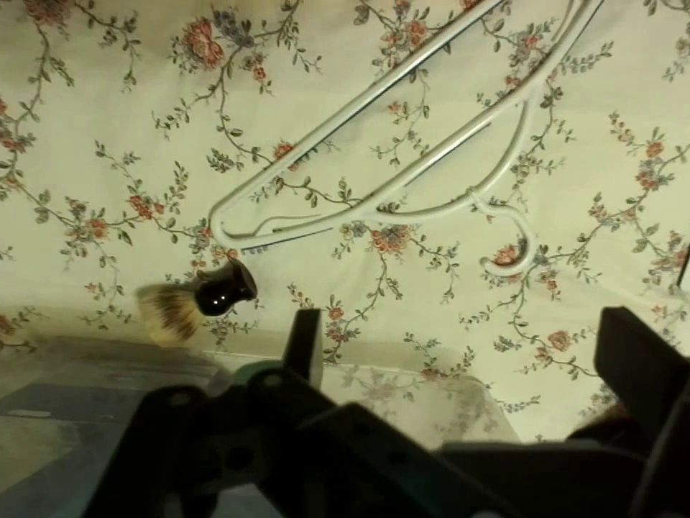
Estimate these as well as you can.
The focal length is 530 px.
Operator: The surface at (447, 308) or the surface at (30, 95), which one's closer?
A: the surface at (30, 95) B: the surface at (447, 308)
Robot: A
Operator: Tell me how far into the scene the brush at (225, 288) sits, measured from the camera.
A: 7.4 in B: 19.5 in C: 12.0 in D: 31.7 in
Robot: B
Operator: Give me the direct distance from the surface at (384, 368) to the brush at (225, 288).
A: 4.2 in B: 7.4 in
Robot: B
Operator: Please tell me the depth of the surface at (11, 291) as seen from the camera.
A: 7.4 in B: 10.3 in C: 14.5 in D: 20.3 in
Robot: D
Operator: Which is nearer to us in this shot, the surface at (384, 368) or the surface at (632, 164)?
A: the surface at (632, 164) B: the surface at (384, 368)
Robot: A
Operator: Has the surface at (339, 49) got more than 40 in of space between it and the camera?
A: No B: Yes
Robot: A
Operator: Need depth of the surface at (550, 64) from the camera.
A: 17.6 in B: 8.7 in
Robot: A
